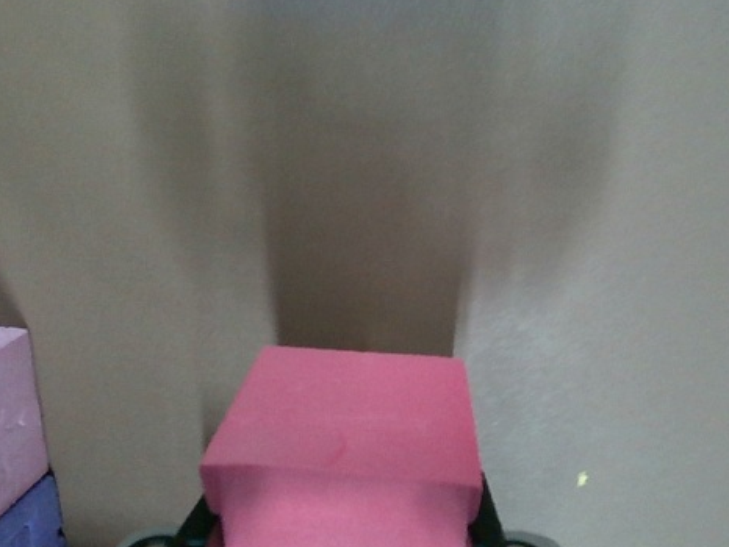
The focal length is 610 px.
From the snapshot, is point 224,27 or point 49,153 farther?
point 49,153

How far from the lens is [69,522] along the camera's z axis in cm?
25.5

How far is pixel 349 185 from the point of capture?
7.63 inches

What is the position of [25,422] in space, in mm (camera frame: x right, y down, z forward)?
(-128, 56, 231)

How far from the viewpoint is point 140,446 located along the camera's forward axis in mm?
238

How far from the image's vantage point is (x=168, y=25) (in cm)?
18.8

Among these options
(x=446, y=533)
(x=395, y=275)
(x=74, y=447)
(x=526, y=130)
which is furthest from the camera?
(x=74, y=447)

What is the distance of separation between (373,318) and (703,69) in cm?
12.4

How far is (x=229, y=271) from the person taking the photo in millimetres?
209

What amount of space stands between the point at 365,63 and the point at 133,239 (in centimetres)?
9.9

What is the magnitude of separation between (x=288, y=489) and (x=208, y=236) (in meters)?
0.106

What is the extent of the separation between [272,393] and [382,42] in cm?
10.5

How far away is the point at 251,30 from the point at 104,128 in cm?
5.9

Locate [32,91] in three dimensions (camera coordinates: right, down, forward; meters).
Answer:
(-0.107, -0.059, 0.201)

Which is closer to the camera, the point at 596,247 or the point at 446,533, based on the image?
the point at 446,533

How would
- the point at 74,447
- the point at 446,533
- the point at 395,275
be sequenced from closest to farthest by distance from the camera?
1. the point at 446,533
2. the point at 395,275
3. the point at 74,447

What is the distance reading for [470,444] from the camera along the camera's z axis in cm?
13.3

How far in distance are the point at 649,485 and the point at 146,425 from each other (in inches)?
7.41

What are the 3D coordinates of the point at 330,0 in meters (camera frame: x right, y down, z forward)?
(-0.010, -0.079, 0.178)

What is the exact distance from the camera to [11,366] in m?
0.221

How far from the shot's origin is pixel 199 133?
0.196 m

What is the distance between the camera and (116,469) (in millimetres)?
243

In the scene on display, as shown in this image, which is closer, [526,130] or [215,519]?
[215,519]
